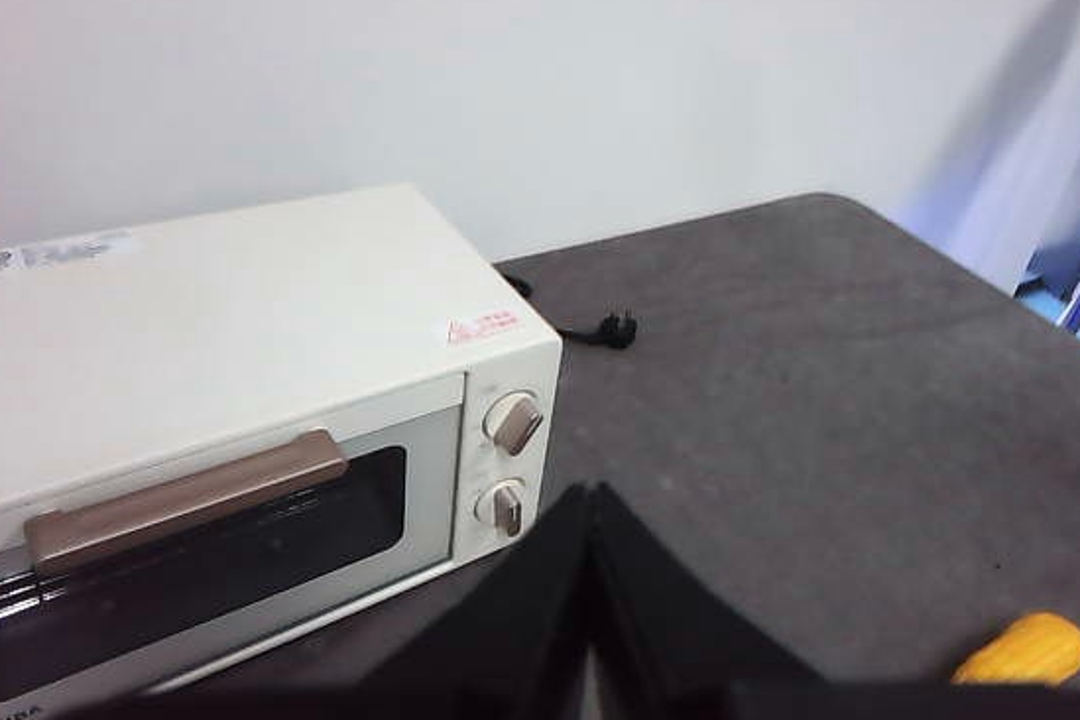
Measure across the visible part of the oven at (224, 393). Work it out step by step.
Physical size ≈ 26.7 cm
Endpoints: (195, 216), (266, 645)
Size in the image = √((266 - 195)² + (645 - 216)²) = 435 px
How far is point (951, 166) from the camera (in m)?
1.391
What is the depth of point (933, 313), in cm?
99.1
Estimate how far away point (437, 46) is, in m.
0.784
